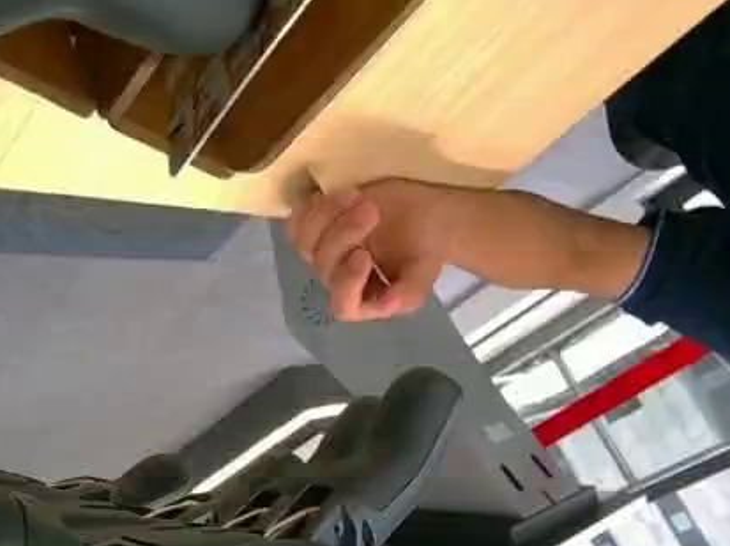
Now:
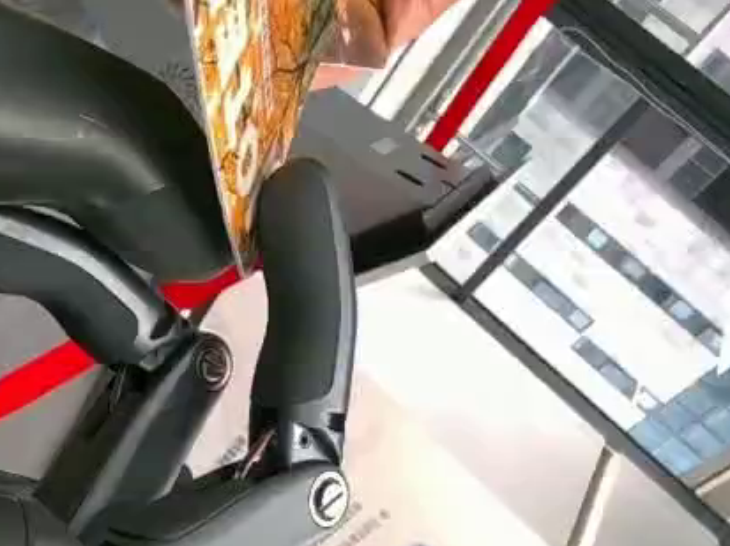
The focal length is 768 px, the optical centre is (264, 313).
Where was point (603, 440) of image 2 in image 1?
out of view
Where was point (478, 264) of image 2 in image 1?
hidden
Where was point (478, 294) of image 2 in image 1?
hidden
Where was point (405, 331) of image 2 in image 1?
out of view
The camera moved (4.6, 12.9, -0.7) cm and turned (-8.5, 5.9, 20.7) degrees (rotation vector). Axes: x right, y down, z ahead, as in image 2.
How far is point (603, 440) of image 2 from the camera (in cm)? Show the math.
In image 1: out of view, so can't triangulate
Estimated depth ≈ 360.8 cm
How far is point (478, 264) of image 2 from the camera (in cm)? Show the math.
In image 1: hidden, so can't triangulate
Estimated depth ≈ 397.5 cm
